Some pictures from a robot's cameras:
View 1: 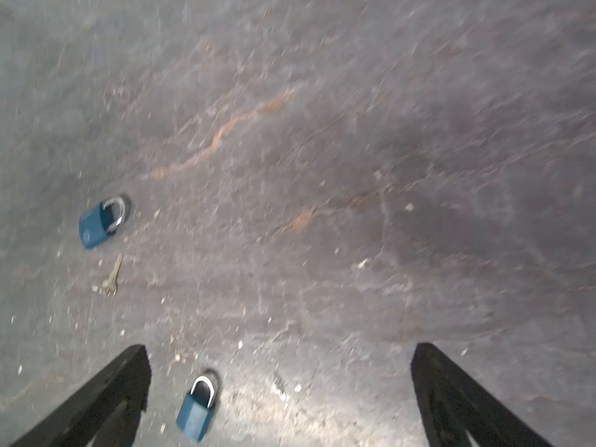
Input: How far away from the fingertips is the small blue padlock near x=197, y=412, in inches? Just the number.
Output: 6.6
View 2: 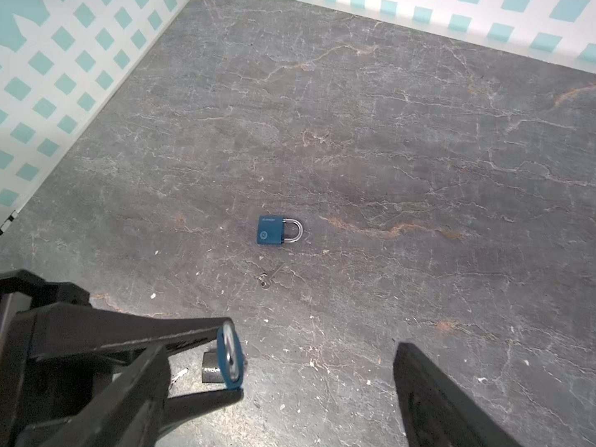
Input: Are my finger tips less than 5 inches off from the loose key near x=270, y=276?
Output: no
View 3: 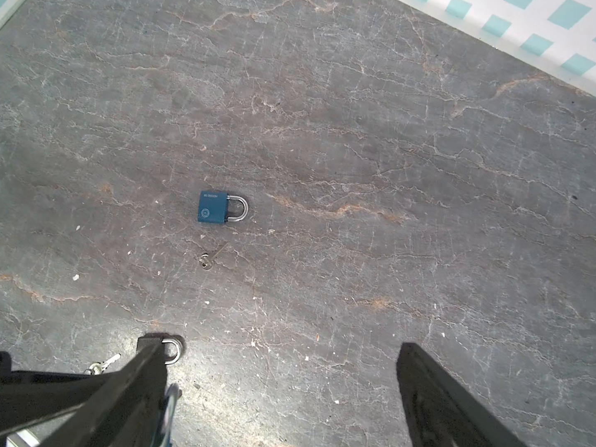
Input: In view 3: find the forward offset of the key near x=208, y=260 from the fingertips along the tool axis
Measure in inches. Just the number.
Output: 8.7
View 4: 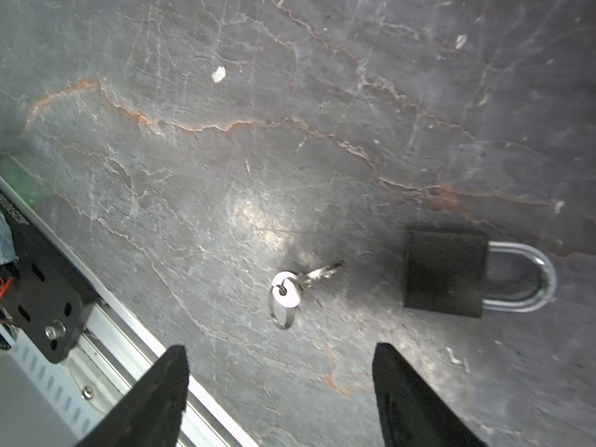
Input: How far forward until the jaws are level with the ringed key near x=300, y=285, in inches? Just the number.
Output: 1.9
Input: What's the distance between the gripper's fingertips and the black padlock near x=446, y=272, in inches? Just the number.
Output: 2.8
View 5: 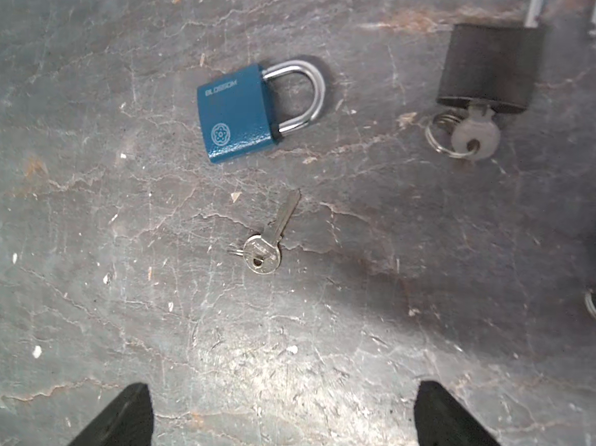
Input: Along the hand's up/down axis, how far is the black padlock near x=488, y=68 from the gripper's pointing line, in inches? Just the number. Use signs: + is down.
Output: -2.9
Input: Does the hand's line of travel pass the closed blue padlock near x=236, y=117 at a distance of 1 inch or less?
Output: no
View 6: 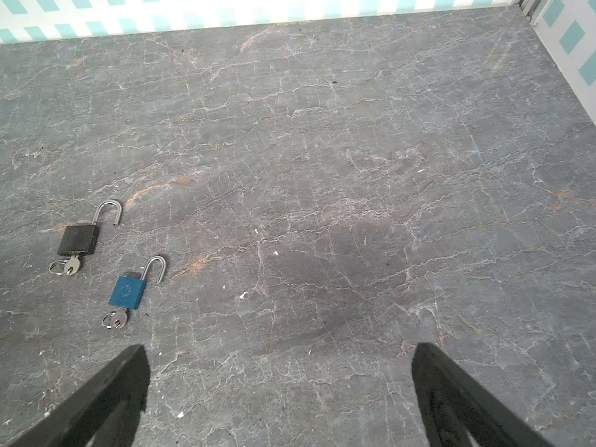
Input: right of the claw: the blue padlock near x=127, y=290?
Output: no
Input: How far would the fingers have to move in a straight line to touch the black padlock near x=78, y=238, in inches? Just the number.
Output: 11.0
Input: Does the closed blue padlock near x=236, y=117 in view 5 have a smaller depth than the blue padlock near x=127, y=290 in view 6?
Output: yes
